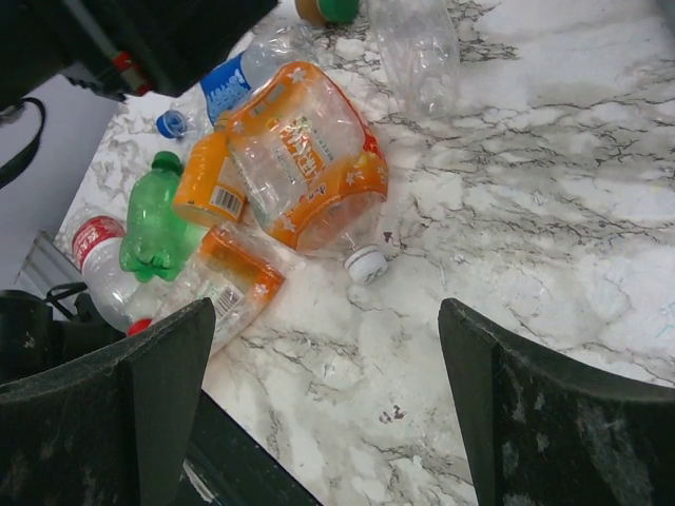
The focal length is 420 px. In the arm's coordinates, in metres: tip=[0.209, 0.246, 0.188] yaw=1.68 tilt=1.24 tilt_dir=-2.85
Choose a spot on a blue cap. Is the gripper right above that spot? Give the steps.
Blue cap: pixel (172, 123)
Spot straight below the gripper: (456, 350)
Gap right in the image ≈ -0.301 m
Gap up in the image ≈ 0.282 m
Image right, in the arm's axes = (cos(yaw), sin(yaw)) = (cos(1.68), sin(1.68)) = (-0.109, 0.994)
Image up, in the arm's axes = (-sin(yaw), cos(yaw)) = (-0.994, -0.109)
Move = gap right · image right + gap up · image up = -0.301 · (-0.109, 0.994) + 0.282 · (-0.994, -0.109) = (-0.247, -0.330) m
New position = tip + move = (0.209, 0.246) + (-0.247, -0.330) = (-0.038, -0.084) m
Distance to move = √((-0.247)² + (-0.330)²) = 0.412 m
Lined up (within 0.02 m)? 0.412 ≥ 0.02, so no
